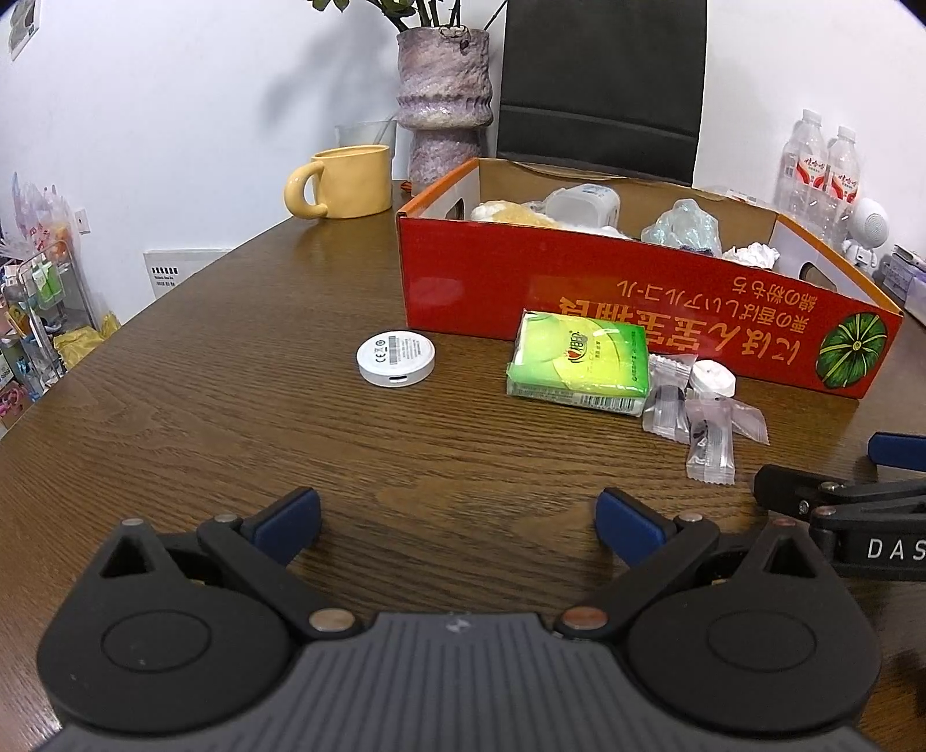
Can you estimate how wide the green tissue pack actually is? 6.4 cm
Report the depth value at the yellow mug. 43.2 cm
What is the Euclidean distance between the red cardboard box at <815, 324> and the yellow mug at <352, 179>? 45.3 cm
